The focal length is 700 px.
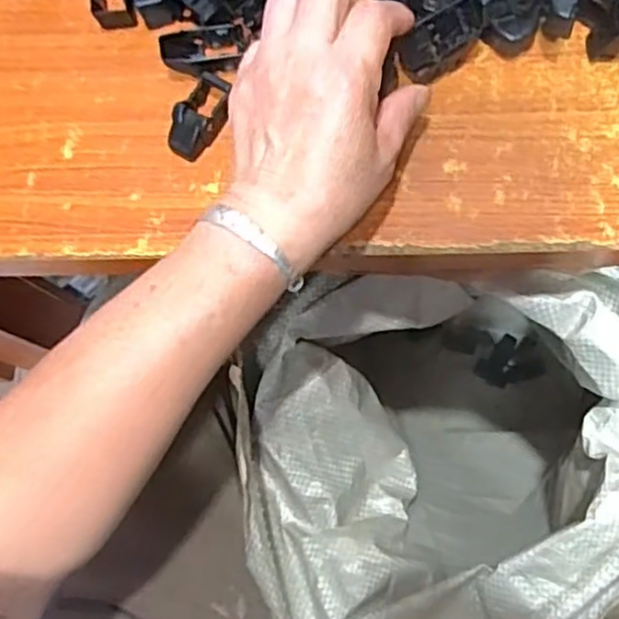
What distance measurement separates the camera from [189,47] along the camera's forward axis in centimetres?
46.1

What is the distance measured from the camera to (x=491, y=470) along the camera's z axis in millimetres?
811

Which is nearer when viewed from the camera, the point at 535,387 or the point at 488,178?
the point at 488,178

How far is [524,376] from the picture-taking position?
0.933m

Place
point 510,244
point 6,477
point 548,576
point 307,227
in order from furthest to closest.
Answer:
point 548,576, point 510,244, point 307,227, point 6,477

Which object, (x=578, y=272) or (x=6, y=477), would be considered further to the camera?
(x=578, y=272)

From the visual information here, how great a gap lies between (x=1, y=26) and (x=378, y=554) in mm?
429

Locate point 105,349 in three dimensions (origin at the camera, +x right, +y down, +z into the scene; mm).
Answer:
(-89, 19, 335)

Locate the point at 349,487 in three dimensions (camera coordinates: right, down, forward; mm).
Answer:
(34, 141, 543)

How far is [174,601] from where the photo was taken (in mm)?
452

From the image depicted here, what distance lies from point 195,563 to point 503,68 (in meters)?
0.375

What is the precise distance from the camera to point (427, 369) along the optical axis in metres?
0.956

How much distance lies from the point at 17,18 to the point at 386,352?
0.606 m

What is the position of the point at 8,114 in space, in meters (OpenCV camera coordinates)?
(-0.178, -0.116, 0.472)

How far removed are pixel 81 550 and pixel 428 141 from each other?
29.0 centimetres

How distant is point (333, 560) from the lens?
48.9cm

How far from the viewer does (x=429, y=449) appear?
2.780ft

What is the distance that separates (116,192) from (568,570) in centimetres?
37.9

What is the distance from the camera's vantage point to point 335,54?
0.344 m

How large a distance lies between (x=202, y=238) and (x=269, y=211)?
35 millimetres

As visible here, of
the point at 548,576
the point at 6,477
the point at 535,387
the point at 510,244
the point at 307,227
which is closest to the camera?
the point at 6,477

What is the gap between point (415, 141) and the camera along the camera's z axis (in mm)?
425
